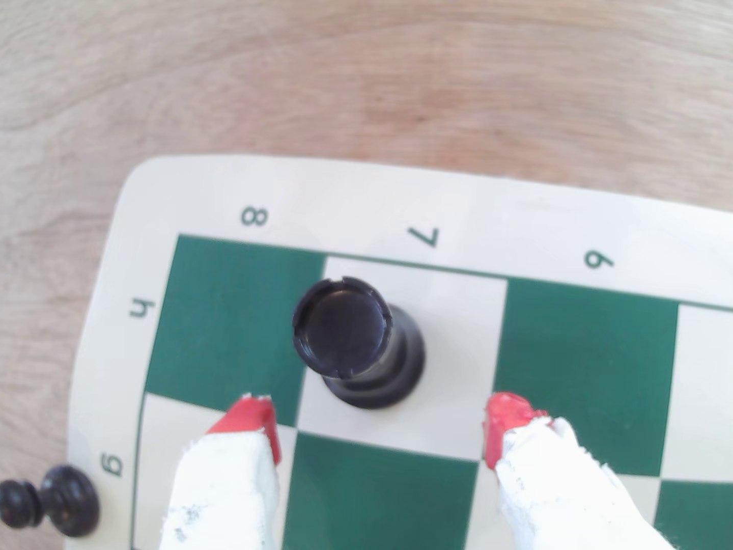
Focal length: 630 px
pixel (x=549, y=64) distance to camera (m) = 0.138
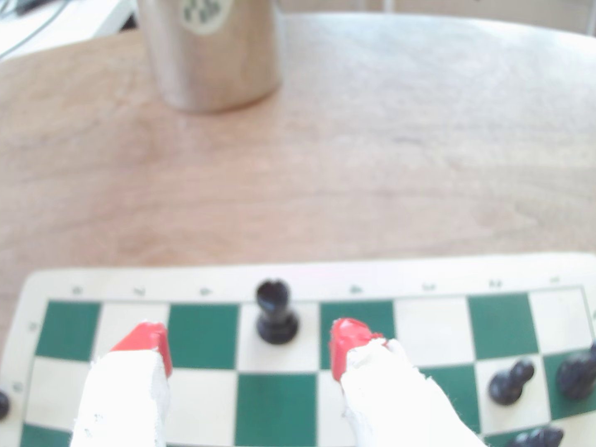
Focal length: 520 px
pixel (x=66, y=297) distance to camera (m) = 0.257
